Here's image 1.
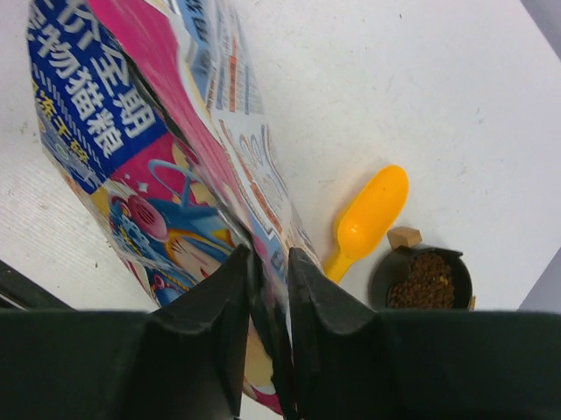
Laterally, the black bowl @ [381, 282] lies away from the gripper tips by 0.132 m right.
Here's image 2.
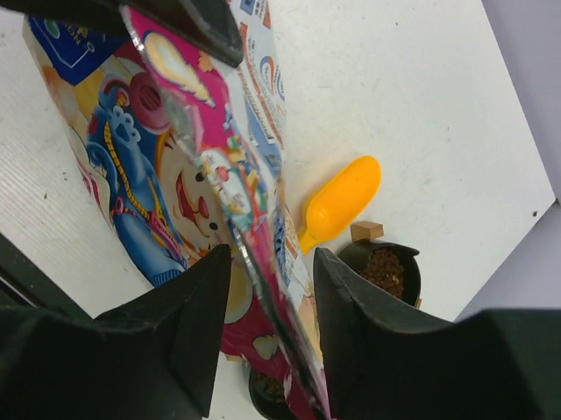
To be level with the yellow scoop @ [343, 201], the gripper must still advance 0.196 m.
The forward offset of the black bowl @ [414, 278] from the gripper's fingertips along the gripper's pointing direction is 0.149 m.
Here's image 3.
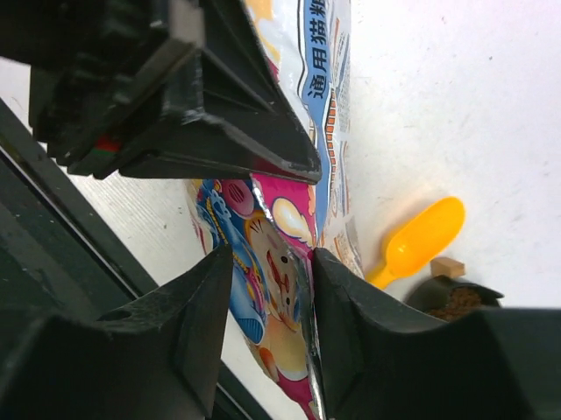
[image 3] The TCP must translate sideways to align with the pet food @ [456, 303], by 0.242 m right.
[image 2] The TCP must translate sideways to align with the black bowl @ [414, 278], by 0.189 m right.
